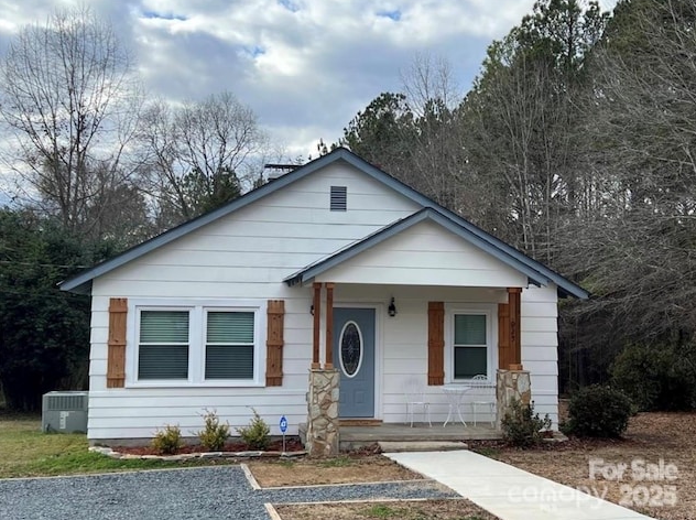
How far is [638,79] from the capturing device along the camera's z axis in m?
13.7

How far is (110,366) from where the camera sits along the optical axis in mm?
10606

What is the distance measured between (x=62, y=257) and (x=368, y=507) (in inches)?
565

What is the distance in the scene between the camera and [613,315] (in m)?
17.1

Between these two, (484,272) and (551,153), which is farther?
(551,153)

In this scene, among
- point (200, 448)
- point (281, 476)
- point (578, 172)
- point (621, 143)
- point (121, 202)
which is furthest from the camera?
point (121, 202)

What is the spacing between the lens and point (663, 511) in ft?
21.3

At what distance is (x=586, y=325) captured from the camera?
1984cm

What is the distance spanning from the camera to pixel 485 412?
463 inches

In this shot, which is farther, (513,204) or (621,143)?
(513,204)

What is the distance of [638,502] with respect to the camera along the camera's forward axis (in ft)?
22.3

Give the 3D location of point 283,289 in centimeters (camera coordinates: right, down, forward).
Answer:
(-107, 48, 1136)

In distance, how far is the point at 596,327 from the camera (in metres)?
19.6

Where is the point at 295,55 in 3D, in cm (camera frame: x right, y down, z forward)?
(-133, -518, 1740)

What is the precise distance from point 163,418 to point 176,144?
22.4 m

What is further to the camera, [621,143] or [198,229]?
[621,143]

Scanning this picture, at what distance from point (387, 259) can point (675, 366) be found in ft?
30.7

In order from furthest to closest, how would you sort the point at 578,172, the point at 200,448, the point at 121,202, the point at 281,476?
1. the point at 121,202
2. the point at 578,172
3. the point at 200,448
4. the point at 281,476

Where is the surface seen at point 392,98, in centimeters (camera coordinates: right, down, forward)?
(188, -680, 2890)

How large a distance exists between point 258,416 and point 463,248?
416 centimetres

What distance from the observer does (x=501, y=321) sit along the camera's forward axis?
11.6 metres

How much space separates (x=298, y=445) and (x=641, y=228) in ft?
25.4

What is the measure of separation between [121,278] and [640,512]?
797 cm
